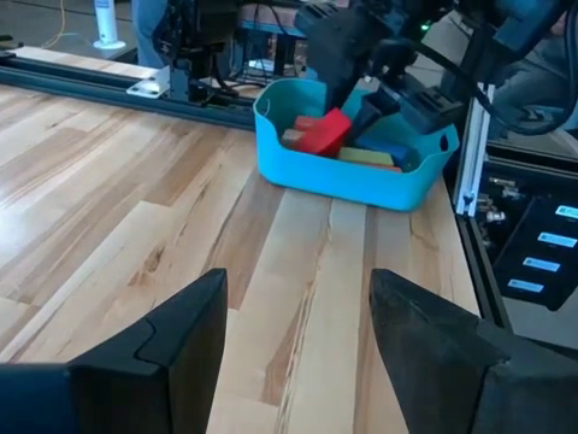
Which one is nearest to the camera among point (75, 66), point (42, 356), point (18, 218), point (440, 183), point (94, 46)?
point (42, 356)

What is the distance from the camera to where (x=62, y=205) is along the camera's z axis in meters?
0.353

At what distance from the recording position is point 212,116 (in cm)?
53.5

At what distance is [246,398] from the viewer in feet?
0.753

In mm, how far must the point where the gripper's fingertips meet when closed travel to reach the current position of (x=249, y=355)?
163

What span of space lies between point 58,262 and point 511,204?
52.2 cm

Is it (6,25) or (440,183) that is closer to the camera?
(440,183)

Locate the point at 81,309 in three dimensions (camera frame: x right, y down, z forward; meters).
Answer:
(-0.146, 0.065, 0.264)

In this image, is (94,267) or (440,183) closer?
(94,267)

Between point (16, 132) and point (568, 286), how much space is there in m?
0.749

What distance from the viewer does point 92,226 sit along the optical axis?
33.6 centimetres

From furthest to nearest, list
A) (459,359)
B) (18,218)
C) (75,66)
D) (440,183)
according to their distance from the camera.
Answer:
(75,66) → (440,183) → (18,218) → (459,359)

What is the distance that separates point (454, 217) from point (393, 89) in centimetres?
15.9

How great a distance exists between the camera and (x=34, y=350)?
234 millimetres

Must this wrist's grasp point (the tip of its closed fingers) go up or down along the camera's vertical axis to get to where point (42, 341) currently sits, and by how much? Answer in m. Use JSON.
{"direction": "down", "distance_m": 0.060}

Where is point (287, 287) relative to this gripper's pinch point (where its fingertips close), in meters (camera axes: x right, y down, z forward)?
(-0.006, 0.035, 0.198)

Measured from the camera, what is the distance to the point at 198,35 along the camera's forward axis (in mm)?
474

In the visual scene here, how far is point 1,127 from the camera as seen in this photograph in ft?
1.511

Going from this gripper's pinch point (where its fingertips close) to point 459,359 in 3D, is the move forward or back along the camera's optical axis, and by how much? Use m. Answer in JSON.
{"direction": "back", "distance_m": 0.043}

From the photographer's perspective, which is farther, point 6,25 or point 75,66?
point 6,25

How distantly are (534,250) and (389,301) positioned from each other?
21.15 inches

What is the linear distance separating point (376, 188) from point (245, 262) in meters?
0.158

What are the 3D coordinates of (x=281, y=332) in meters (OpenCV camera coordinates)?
(-0.006, 0.080, 0.272)

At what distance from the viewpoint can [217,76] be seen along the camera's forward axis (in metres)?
0.547

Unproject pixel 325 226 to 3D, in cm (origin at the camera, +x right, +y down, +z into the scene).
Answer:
(3.5, 0.9, 38.1)

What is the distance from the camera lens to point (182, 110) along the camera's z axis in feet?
1.757

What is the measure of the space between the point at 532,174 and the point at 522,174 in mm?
12
